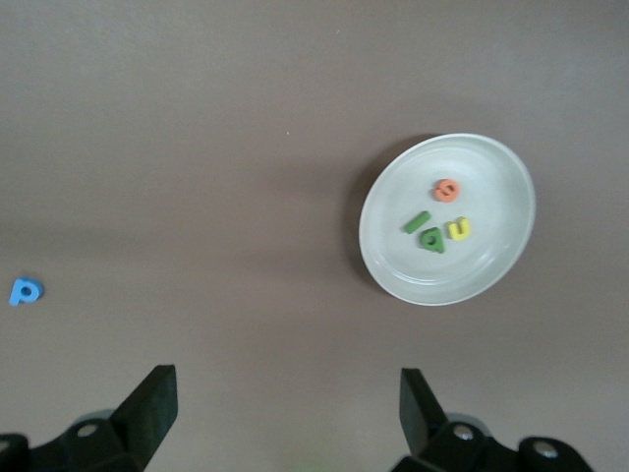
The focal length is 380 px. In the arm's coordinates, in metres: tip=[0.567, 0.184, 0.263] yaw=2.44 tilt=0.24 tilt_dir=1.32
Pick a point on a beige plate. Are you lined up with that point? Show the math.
Beige plate: at (486, 268)
Going straight down, the gripper lands at: (277, 213)
Offset right in the picture ≈ 0.245 m
Offset up in the picture ≈ -0.076 m
Picture right, in the arm's axes = (cos(yaw), sin(yaw)) = (cos(2.44), sin(2.44)) = (-0.764, 0.645)
Picture up, in the arm's axes = (-sin(yaw), cos(yaw)) = (-0.645, -0.764)
Move = offset right × picture right + offset up × picture up = 0.245 × (-0.764, 0.645) + (-0.076) × (-0.645, -0.764) = (-0.138, 0.216) m
New position = tip + move = (0.567, 0.184) + (-0.138, 0.216) = (0.429, 0.400) m
Distance to move = √((-0.138)² + 0.216²) = 0.256 m
Lined up (within 0.02 m)? 0.256 ≥ 0.02, so no
